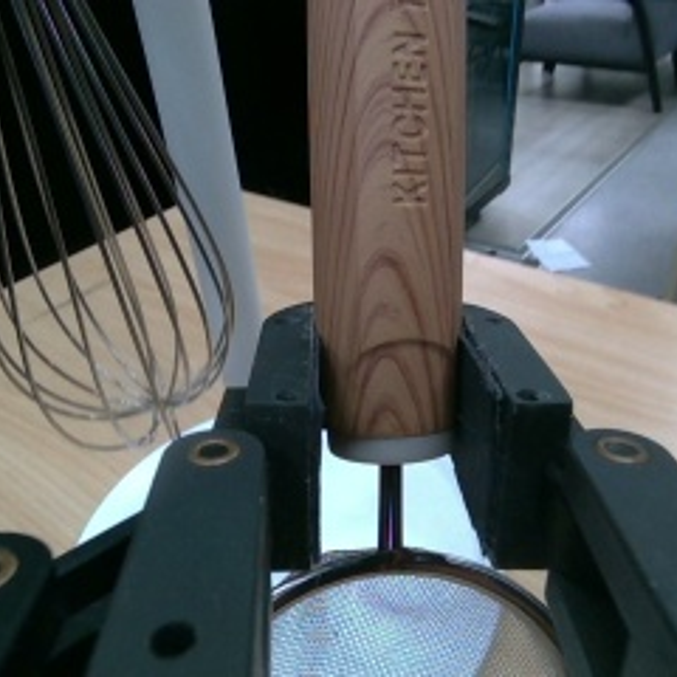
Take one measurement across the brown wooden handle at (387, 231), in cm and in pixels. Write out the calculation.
True size: about 2.2 cm
Opposite edges: (314, 231), (461, 231)
Size in the image = 461 - 314 = 147 px
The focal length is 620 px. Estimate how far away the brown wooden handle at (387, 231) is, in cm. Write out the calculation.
Depth = focal length * true size / size in the image = 620 * 2.2 / 147 = 9.3 cm
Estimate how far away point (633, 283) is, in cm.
165.8
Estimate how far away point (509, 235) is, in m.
1.930
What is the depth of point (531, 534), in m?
0.081
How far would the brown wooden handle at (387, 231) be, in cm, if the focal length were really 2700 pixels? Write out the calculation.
Depth = focal length * true size / size in the image = 2700 * 2.2 / 147 = 40.4 cm
